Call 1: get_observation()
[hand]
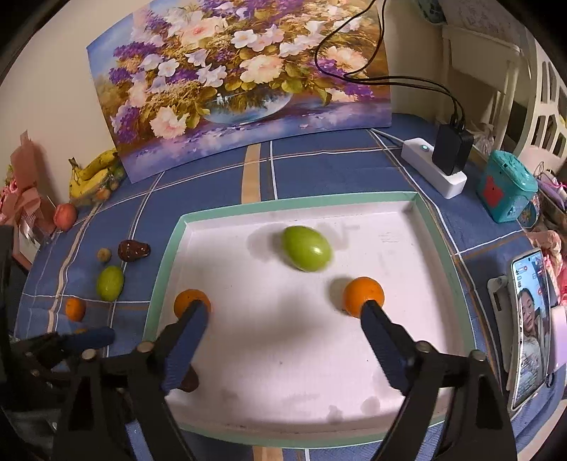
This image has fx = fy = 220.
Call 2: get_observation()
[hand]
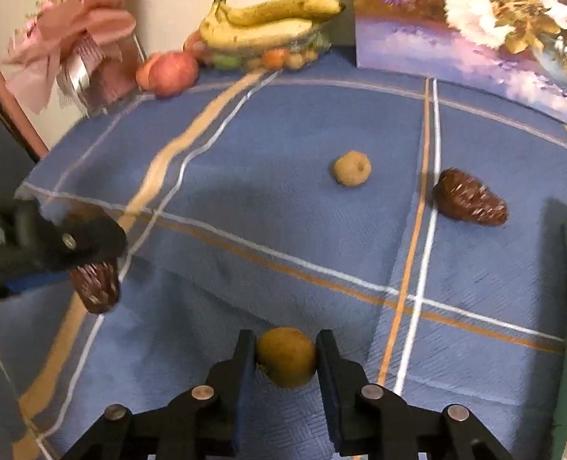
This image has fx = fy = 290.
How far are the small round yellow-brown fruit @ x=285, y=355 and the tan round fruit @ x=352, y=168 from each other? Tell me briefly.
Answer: Approximately 134 mm.
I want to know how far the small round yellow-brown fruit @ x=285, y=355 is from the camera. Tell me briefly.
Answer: About 99 mm.
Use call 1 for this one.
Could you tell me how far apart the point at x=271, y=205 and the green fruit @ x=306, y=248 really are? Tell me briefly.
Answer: The distance is about 72 mm.
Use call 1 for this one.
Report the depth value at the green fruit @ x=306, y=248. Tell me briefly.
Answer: It's roughly 197 mm from the lens.
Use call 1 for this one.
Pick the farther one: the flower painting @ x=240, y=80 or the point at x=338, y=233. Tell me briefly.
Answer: The flower painting @ x=240, y=80, by depth.
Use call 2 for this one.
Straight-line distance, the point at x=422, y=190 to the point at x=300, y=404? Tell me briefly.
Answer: Just about 156 mm.
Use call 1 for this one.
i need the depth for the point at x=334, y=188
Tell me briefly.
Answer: 273 mm, roughly.
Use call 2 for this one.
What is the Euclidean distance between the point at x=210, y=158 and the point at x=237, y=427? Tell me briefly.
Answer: About 222 mm apart.
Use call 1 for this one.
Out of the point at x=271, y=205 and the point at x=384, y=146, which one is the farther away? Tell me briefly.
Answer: Farther: the point at x=384, y=146
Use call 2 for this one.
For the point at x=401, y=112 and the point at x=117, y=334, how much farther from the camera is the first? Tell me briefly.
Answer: My estimate is 83 mm.
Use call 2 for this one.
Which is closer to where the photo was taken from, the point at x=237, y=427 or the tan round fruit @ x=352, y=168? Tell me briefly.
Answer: I'd say the point at x=237, y=427.
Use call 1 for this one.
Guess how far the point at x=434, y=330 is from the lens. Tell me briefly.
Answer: 151 mm.
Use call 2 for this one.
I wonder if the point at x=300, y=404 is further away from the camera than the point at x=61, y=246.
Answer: Yes.
